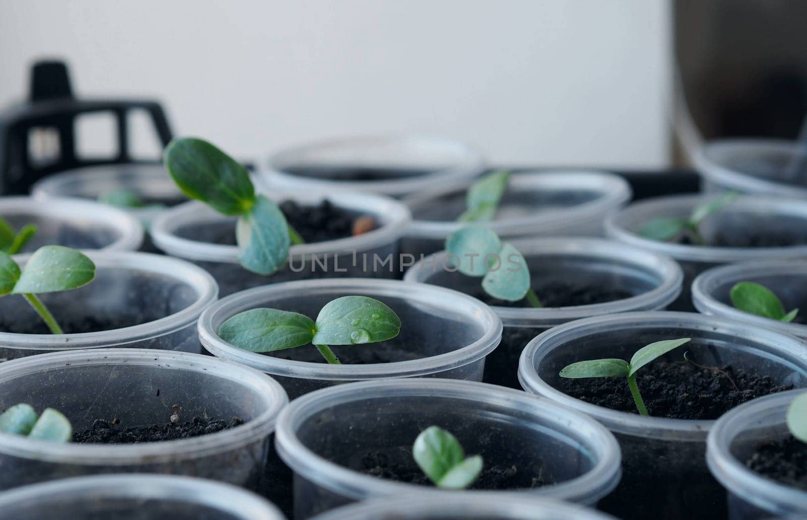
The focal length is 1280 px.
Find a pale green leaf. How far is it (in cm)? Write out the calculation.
Location: (267, 330)
Opposite edges: (219, 331), (314, 329)
Size in pixels = sqrt((314 - 219)^2 + (331 - 329)^2) = 95 px
Actual size ≈ 3.0 cm
Distance = focal length * actual size / size in pixels = 1280 * 3.0 / 95 = 40.4 cm
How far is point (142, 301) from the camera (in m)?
0.470
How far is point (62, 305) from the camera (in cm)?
47.8
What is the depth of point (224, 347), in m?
0.390
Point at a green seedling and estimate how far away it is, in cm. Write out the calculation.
Location: (319, 332)
Opposite edges: (219, 333), (399, 320)
Size in pixels = sqrt((399 - 219)^2 + (333 - 320)^2) = 180 px
Actual size ≈ 5.7 cm
Distance = focal length * actual size / size in pixels = 1280 * 5.7 / 180 = 40.5 cm
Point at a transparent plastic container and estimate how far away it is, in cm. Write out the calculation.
Location: (409, 354)
Opposite edges: (198, 332), (499, 334)
Size in pixels = sqrt((499 - 198)^2 + (334 - 332)^2) = 301 px
Actual size ≈ 10.1 cm
Distance = focal length * actual size / size in pixels = 1280 * 10.1 / 301 = 43.0 cm
